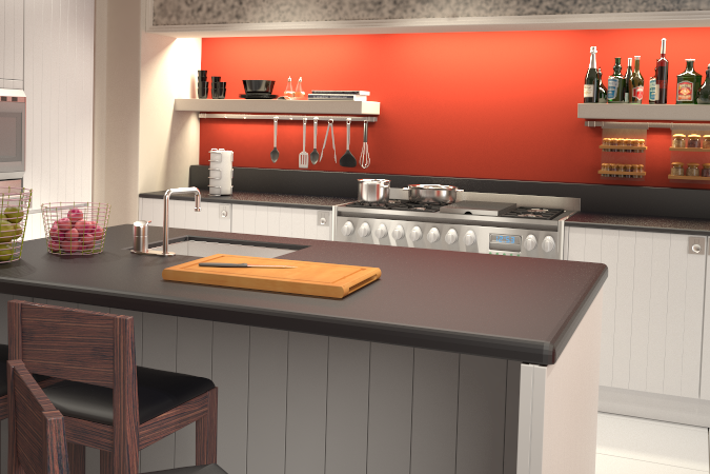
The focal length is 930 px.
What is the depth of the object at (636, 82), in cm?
536.6
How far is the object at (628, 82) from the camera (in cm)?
546.5
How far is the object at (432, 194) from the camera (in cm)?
579.0
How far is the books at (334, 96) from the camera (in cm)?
615.4
